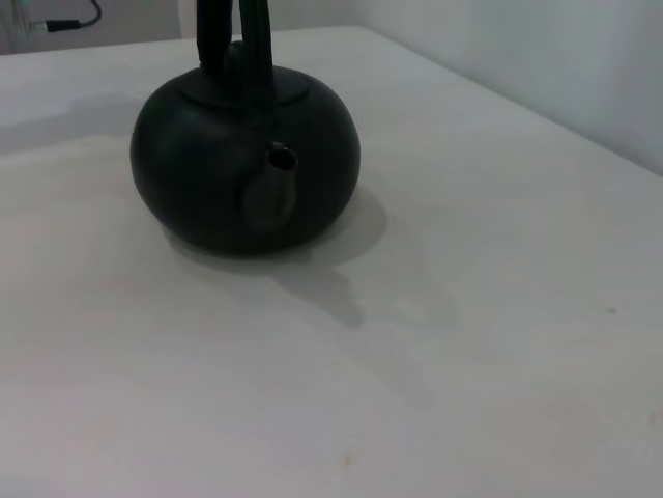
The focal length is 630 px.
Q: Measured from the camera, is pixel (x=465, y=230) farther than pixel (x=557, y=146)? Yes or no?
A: no
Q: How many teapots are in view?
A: Just one.
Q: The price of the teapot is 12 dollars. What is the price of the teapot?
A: 12 dollars
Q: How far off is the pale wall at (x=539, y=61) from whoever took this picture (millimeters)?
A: 548 mm
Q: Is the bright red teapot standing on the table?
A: The teapot is standing on the table, but it is black, not bright red.
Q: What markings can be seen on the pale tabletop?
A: The tabletop has a few small brownish specks on it.
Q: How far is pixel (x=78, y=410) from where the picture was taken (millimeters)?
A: 264 mm
